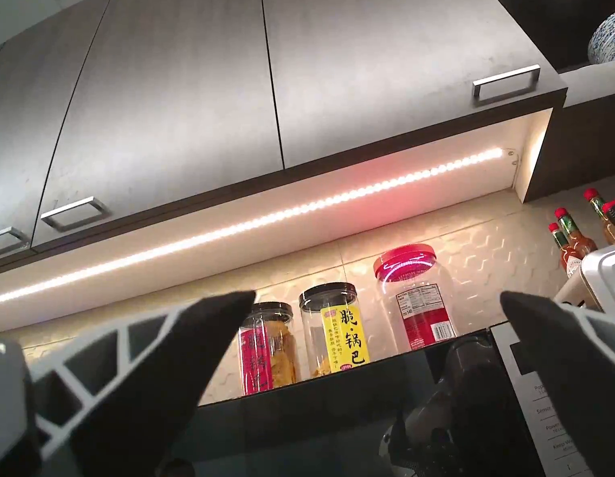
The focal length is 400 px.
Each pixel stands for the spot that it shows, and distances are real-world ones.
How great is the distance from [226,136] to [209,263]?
343mm

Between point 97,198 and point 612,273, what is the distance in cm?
74.6

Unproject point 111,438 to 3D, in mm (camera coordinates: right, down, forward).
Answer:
(-37, 38, 75)

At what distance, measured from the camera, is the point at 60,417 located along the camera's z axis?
0.075m

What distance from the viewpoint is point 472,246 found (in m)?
0.798

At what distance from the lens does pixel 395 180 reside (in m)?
0.720

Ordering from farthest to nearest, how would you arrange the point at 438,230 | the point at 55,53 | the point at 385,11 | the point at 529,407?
the point at 55,53, the point at 438,230, the point at 385,11, the point at 529,407

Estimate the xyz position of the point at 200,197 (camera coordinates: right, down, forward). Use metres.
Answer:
(-0.166, -0.060, 0.619)

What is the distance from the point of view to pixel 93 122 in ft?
2.543

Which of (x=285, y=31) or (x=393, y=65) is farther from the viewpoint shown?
(x=285, y=31)

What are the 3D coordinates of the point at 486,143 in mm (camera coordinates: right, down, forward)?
(312, -165, 641)

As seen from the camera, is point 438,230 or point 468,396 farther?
point 438,230

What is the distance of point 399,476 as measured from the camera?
332 mm

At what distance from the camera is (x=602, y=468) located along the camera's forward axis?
2.50 inches

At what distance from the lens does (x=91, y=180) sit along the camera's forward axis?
0.697 metres

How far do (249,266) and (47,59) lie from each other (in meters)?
0.766

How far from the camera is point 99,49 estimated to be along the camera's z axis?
0.912 m

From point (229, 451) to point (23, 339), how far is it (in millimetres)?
949

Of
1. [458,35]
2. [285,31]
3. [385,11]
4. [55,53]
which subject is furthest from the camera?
[55,53]

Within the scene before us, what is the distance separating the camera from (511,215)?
798mm

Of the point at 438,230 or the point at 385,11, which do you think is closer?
the point at 385,11

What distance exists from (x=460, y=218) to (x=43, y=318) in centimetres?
106.6

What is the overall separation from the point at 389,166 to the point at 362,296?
0.294 meters
